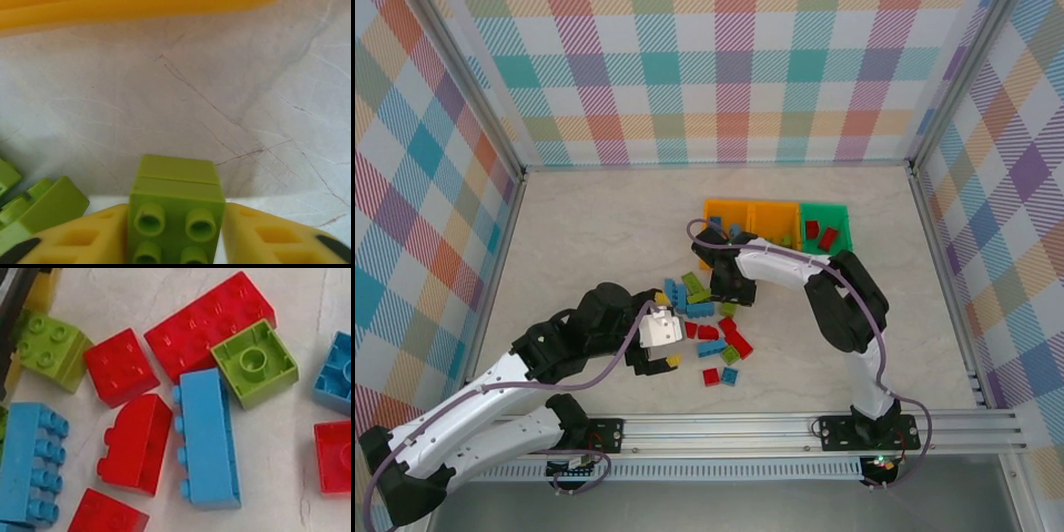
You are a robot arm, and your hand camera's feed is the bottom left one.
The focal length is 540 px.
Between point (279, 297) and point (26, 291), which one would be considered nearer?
point (26, 291)

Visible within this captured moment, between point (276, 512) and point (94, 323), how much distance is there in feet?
0.50

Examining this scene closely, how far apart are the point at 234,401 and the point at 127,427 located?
0.198ft

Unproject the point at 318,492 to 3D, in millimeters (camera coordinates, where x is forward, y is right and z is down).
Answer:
(266, 68, 44)

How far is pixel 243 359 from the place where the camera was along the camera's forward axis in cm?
27.5

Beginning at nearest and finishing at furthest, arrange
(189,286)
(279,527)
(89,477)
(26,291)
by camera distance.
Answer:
(26,291), (279,527), (89,477), (189,286)

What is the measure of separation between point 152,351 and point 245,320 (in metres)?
0.06

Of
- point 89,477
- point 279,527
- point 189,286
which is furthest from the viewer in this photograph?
point 189,286

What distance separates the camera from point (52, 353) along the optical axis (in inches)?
11.39

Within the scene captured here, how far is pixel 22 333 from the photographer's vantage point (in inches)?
11.81

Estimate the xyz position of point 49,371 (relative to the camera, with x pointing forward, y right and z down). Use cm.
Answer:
(29.0, -6.9, -1.6)

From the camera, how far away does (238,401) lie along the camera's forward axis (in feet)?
0.94

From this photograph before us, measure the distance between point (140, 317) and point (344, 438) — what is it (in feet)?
0.45

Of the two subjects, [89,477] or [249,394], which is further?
[89,477]

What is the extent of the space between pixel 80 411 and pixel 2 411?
0.05m

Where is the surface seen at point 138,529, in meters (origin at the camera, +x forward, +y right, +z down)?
(0.270, -0.019, 0.065)

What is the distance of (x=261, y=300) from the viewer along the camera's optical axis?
11.17 inches

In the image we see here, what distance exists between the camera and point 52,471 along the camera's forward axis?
0.29 m

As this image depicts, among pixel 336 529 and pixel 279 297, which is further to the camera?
pixel 279 297

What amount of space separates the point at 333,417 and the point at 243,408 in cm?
4.3

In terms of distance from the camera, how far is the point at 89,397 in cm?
31.1

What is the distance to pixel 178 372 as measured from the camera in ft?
0.93

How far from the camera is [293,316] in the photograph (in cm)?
29.8
